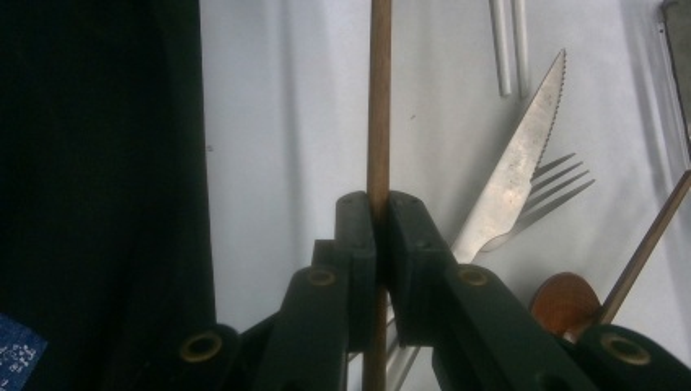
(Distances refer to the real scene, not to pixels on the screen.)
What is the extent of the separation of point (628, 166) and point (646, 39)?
78mm

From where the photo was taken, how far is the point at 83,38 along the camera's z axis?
180 millimetres

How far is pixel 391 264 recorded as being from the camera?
83 mm

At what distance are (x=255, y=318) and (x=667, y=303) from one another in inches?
8.49

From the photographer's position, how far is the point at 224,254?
0.165m

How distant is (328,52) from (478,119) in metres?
0.086

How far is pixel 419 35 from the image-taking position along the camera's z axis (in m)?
0.189

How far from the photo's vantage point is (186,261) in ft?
0.551

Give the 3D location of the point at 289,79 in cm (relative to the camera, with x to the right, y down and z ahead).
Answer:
(-2.8, -5.9, 17.8)

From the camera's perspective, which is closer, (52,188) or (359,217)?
(359,217)

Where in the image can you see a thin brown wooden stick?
[378,123]

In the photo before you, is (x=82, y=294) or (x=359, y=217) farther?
(x=82, y=294)

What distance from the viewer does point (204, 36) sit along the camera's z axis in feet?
0.574

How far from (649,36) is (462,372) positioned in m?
0.247

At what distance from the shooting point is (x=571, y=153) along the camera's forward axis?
0.630 feet

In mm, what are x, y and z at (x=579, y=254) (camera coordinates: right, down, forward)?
(124, 31, 186)

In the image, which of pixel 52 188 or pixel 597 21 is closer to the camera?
pixel 52 188

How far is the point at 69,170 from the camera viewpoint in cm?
17.7
